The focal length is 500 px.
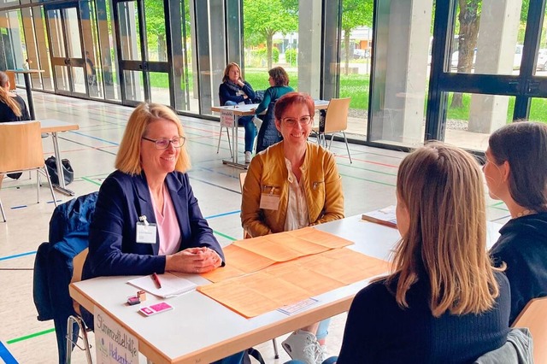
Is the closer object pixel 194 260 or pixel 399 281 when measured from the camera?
pixel 399 281

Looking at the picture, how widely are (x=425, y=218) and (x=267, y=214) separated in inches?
60.0

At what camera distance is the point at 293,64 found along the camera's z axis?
9.45 metres

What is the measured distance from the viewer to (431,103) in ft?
22.6

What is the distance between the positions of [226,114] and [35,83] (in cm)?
1462

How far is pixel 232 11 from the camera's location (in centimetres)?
1017

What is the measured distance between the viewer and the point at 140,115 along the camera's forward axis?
2010 mm

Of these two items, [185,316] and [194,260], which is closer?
[185,316]

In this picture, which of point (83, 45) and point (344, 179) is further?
point (83, 45)

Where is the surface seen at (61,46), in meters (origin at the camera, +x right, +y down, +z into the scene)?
(-6.85, -4.39, 16.09)

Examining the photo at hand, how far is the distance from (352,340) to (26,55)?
20.2 metres

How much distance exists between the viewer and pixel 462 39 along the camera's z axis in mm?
6605

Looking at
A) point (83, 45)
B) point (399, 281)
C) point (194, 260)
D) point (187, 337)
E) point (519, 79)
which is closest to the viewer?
point (399, 281)

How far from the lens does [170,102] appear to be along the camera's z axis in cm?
1177

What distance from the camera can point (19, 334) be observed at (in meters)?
2.69

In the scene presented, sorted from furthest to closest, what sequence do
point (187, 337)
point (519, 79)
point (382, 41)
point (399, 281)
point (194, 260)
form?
1. point (382, 41)
2. point (519, 79)
3. point (194, 260)
4. point (187, 337)
5. point (399, 281)

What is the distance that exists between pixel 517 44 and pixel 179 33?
7.44 m

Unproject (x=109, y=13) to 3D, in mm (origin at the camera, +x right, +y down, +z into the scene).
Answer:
(-4464, -4604, 13547)

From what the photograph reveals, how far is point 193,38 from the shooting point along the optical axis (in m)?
10.8

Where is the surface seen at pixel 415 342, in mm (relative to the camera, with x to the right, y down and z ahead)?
(299, 337, 1045)

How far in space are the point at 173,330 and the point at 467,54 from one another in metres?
6.31

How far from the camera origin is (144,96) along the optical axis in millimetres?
12703

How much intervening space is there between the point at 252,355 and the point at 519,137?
5.00 feet
